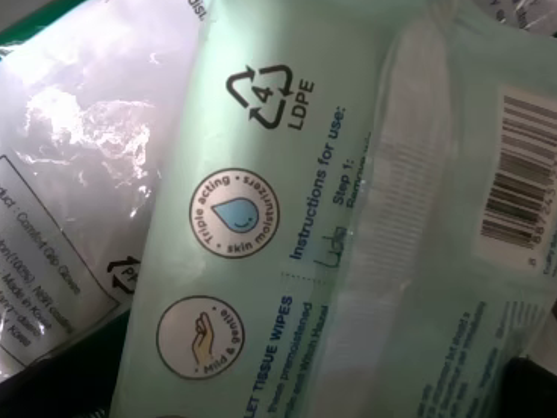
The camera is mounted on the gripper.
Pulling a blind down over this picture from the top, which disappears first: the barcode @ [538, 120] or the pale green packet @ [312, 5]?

the pale green packet

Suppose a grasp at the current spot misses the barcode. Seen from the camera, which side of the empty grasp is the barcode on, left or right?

right

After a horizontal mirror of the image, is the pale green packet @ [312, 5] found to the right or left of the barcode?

right

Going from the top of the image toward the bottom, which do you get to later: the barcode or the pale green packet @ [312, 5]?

the barcode

